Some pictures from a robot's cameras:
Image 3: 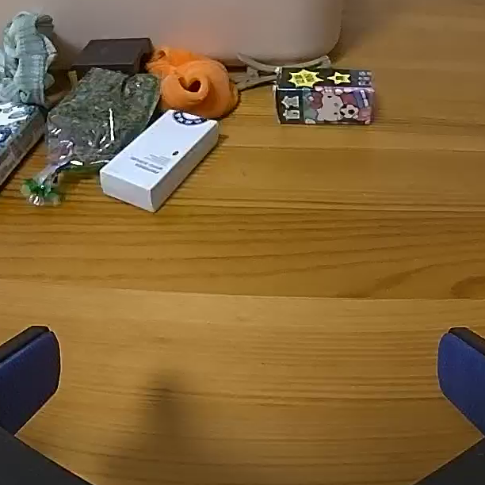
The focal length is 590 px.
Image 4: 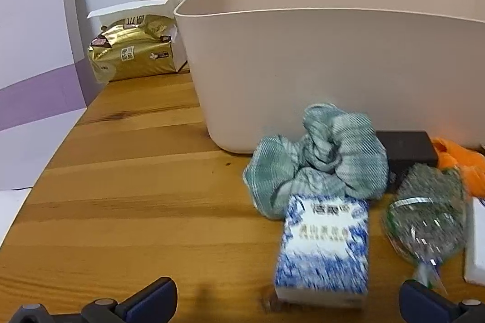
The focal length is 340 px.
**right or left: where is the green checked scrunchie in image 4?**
right

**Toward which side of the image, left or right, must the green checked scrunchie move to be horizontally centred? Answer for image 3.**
right

